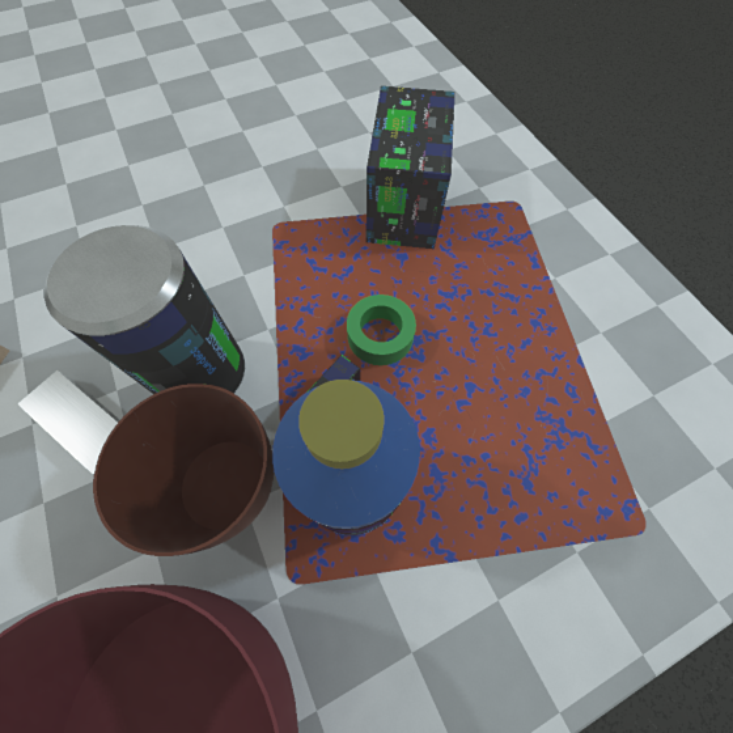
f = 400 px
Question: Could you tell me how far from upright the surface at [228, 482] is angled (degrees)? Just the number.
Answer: 90

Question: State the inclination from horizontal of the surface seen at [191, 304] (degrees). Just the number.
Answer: 90

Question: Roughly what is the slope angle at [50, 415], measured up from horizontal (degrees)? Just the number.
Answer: 0

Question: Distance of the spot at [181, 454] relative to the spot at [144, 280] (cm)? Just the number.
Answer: 12.2

